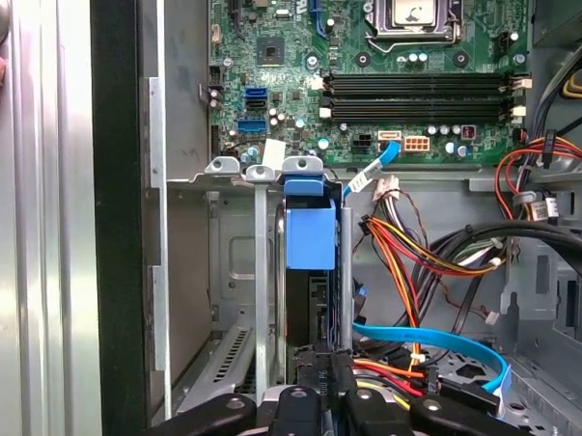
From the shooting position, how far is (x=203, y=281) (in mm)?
299

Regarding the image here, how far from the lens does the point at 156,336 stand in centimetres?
15.9

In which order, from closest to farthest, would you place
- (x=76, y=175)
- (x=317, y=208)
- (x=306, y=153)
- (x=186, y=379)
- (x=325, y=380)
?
(x=325, y=380) → (x=317, y=208) → (x=186, y=379) → (x=306, y=153) → (x=76, y=175)

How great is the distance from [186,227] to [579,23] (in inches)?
12.07

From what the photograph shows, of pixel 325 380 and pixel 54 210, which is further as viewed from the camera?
pixel 54 210

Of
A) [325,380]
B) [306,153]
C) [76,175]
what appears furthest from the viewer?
[76,175]

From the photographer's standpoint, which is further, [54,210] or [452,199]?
[54,210]

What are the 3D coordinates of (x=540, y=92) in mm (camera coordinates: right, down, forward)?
(198, -100, 298)

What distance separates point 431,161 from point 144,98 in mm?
224

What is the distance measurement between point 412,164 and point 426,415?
232 mm

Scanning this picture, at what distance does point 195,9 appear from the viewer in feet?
0.911

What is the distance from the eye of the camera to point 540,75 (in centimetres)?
29.9

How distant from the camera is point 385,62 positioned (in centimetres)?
29.6

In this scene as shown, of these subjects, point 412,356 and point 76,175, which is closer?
point 412,356

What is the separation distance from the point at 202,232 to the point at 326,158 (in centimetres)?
11.4

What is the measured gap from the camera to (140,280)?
152mm

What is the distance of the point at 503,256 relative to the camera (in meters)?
0.261

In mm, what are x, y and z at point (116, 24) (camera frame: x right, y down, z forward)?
(-68, -75, 148)

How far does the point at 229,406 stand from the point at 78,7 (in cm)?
35.9

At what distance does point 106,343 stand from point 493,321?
287mm

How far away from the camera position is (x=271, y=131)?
30.3 cm

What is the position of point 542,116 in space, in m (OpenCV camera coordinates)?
(0.190, -0.077, 0.284)

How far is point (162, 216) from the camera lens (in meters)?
0.157
